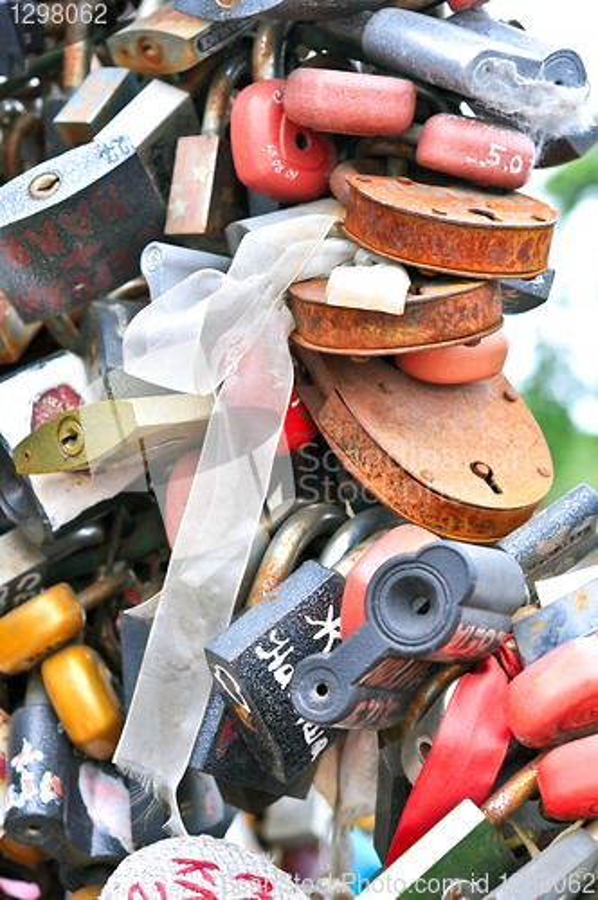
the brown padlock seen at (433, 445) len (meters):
0.119
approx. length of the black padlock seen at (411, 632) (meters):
0.092
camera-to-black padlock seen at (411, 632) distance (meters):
0.512
